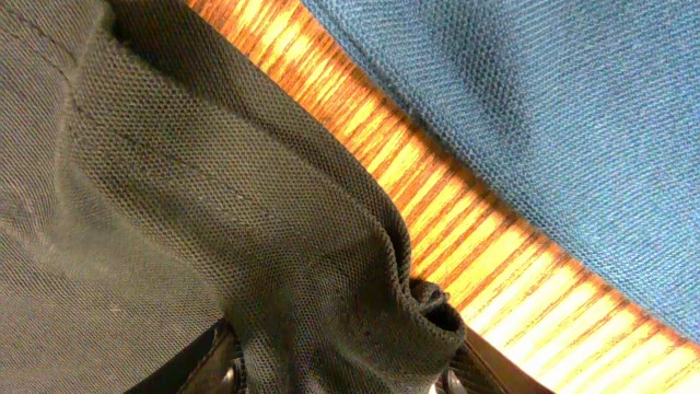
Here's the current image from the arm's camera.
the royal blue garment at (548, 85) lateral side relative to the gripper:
right
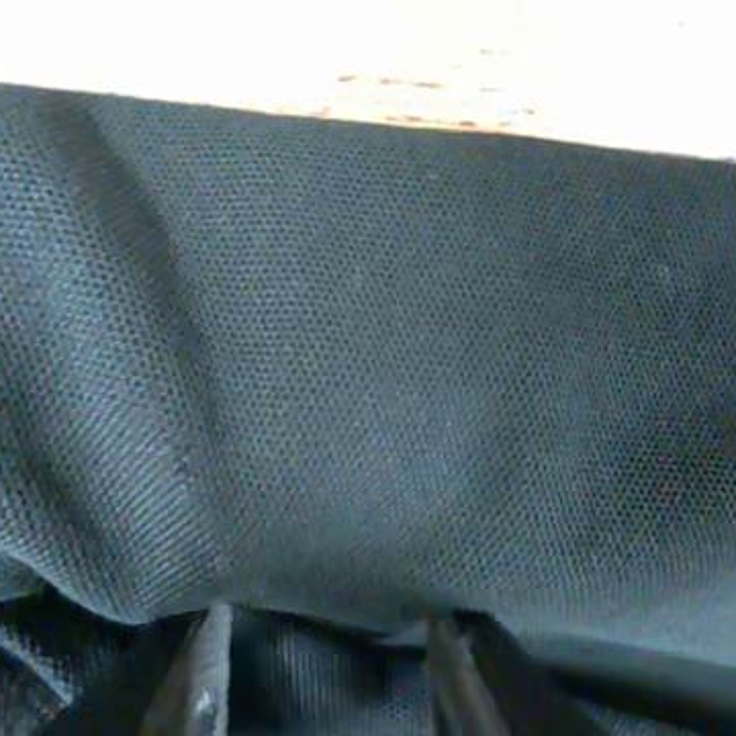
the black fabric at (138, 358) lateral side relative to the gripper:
left
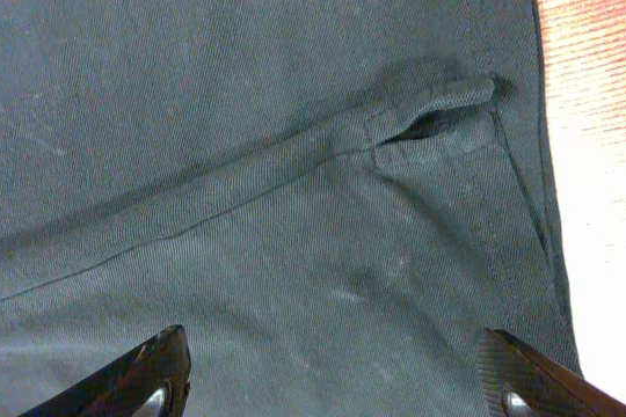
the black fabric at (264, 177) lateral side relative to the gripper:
left
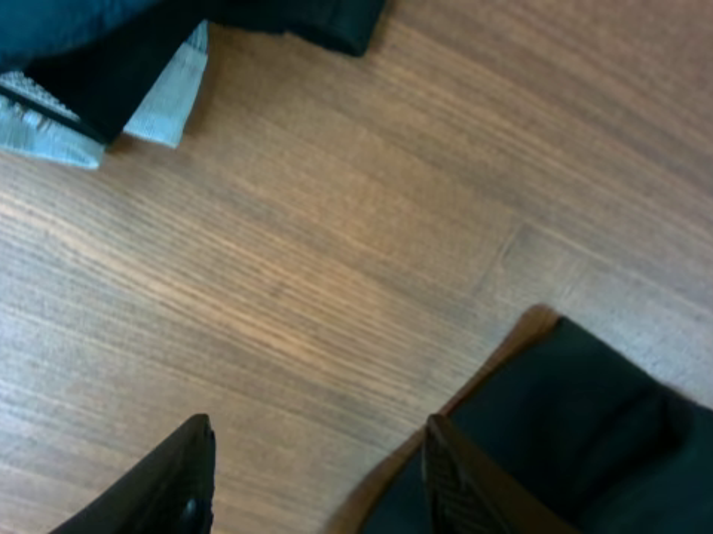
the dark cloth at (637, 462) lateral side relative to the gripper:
right
